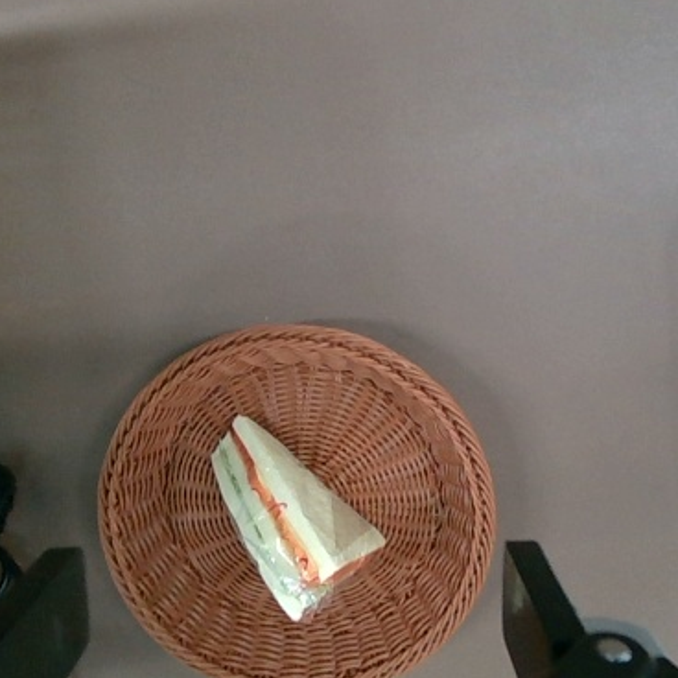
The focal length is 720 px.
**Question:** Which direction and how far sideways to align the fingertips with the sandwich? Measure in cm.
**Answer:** left by 5.2 centimetres

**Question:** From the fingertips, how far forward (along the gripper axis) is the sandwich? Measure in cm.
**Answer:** 29.7 centimetres

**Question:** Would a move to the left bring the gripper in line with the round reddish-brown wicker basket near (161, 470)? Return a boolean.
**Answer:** true

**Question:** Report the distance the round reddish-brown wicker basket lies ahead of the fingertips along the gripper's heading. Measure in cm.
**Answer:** 37.7 centimetres

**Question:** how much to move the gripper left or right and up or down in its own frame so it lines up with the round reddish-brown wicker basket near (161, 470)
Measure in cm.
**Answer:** left by 16.3 centimetres and down by 13.4 centimetres

